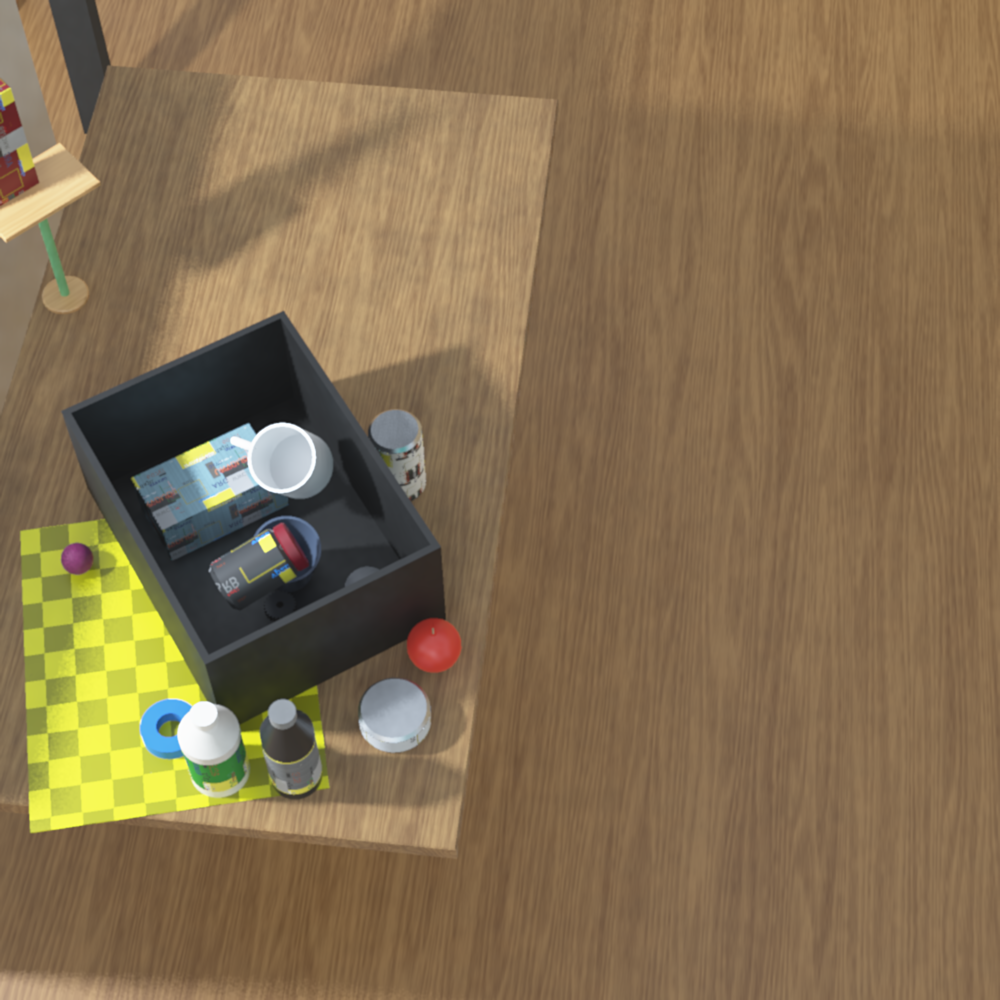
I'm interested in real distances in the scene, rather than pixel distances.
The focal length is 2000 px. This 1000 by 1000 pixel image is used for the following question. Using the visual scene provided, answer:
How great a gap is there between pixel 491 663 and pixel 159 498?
79.3cm

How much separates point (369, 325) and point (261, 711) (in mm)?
591

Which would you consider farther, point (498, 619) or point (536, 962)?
point (498, 619)

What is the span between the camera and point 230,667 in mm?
2245

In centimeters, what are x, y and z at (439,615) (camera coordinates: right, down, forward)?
(-7.3, 14.0, 241.5)

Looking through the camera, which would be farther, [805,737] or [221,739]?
[805,737]

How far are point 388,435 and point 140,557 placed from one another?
0.34 meters

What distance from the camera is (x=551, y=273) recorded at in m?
3.50

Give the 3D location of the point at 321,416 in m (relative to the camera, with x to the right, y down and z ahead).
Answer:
(-0.225, -0.105, 2.514)

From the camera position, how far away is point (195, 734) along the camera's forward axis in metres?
2.22

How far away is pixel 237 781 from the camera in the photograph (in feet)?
7.53

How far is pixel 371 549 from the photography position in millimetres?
2485

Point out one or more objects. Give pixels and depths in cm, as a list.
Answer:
- bottle (291, 751): 220.8 cm

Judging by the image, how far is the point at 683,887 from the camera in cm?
287.9

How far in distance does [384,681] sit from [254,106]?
98.5 cm

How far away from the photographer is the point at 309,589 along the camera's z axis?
96.64 inches

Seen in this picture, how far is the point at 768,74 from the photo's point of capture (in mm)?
3752

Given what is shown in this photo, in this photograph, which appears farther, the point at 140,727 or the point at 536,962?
the point at 536,962
